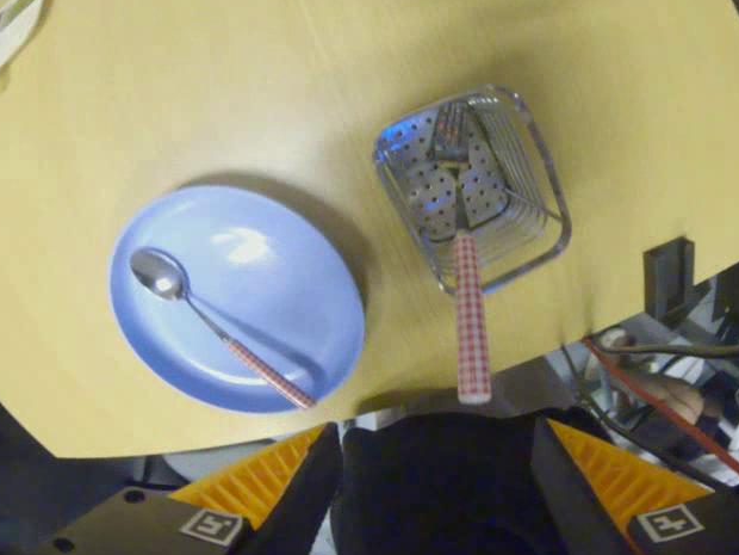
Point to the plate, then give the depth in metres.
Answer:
(272, 241), 0.282 metres

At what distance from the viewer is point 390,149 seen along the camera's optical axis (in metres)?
0.260

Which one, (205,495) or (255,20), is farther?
(255,20)

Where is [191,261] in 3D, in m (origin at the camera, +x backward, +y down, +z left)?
(-0.289, -0.014, 0.143)

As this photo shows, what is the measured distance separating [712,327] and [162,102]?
83.64 inches

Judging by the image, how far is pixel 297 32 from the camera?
22.9 cm

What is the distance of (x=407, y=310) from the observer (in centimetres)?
31.7

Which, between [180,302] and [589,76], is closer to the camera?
[589,76]

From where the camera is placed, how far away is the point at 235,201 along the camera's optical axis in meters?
0.262

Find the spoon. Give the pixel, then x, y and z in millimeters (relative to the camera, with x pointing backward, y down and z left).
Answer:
[218, 325], at (-312, 45, 129)

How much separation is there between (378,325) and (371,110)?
0.192 metres

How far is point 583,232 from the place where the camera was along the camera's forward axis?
0.289m

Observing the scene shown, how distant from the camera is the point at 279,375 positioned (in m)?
0.294

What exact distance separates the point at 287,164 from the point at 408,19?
151 millimetres

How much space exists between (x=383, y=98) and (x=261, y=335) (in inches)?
9.04

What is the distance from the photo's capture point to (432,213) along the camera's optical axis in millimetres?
281

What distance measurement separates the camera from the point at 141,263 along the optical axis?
27.7cm

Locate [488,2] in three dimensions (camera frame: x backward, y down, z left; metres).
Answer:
(-0.215, -0.239, -0.074)

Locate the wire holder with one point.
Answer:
(472, 176)

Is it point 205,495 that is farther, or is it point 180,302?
point 180,302
